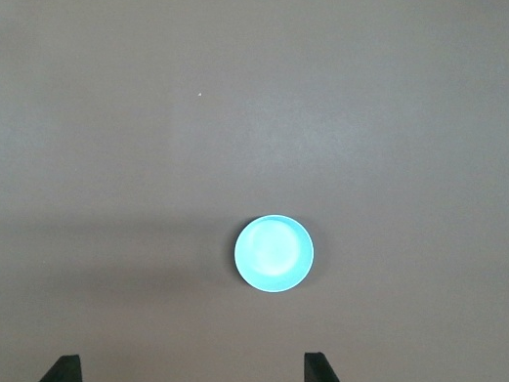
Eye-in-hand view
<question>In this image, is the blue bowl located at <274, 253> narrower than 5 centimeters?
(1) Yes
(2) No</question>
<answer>(2) No</answer>
